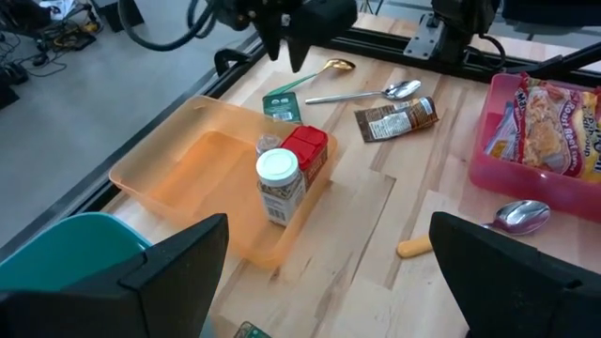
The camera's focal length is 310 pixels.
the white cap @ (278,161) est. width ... 2 inches
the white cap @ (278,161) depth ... 13 inches
